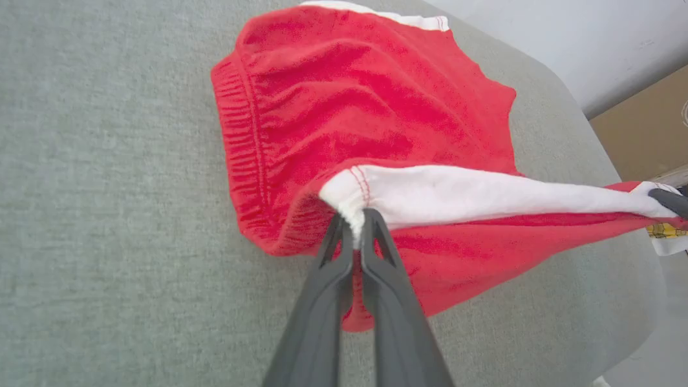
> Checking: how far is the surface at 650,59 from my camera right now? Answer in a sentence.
The depth is 76.9 centimeters.
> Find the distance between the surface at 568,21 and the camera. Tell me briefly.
63.4 centimeters from the camera.
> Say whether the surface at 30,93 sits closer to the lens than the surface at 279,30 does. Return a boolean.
true
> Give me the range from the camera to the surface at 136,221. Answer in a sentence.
The surface at 136,221 sits about 14.0 centimeters away.
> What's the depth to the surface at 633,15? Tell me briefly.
Looks like 63.2 centimeters.
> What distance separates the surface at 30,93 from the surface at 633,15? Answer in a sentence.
My estimate is 100.7 centimeters.
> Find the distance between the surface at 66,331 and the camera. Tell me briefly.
12.1 centimeters from the camera.
